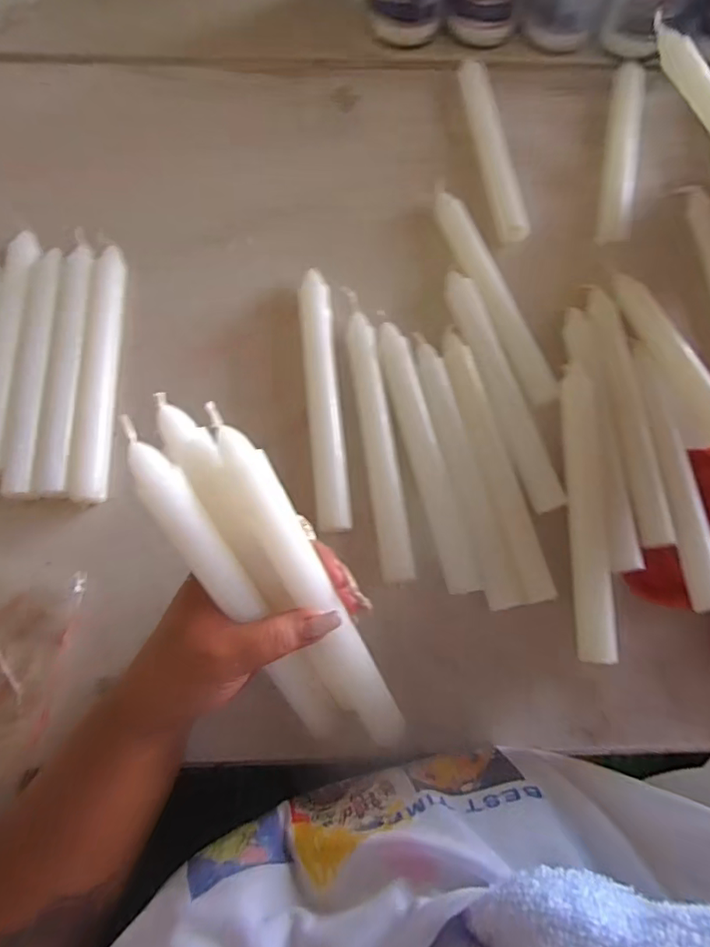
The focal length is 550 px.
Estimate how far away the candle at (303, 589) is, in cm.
29.5
